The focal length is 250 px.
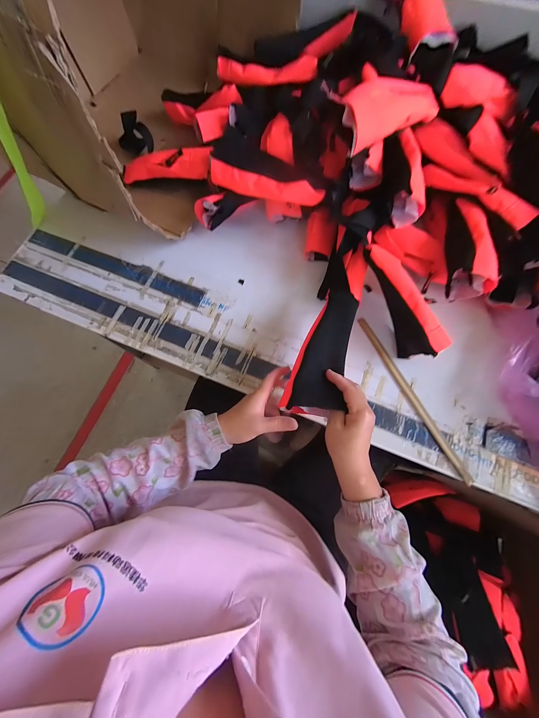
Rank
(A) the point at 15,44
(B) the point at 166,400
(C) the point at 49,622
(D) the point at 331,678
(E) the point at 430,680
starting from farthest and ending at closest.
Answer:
(B) the point at 166,400 → (A) the point at 15,44 → (E) the point at 430,680 → (D) the point at 331,678 → (C) the point at 49,622

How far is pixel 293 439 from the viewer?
94.7cm

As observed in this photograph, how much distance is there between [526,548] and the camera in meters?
0.712

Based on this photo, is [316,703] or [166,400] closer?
[316,703]

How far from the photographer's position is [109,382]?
123.0cm

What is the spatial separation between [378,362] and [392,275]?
0.525ft

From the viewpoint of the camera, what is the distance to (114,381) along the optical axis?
123.7cm

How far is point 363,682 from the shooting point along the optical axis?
0.186m

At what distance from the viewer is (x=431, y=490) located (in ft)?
2.517

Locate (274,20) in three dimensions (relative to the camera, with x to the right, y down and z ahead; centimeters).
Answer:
(1.2, -76.2, 57.3)

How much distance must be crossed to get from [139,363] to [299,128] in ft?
3.724

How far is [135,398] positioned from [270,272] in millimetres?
986

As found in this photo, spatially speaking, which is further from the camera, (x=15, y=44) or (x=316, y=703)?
(x=15, y=44)

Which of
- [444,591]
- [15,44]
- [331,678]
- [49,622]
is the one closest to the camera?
[49,622]

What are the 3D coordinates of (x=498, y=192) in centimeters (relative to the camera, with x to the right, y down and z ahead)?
(39.7, -28.9, 44.3)

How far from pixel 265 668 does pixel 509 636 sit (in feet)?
2.966

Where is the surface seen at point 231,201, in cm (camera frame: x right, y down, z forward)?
(-8.7, -35.5, 57.5)

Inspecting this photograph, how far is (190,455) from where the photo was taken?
0.338 metres

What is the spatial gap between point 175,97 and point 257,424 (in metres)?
0.793

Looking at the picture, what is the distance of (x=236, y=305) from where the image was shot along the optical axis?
1.775 ft

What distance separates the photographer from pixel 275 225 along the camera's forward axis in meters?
0.584

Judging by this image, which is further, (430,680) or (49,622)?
(430,680)

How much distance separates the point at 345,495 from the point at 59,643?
0.953 feet
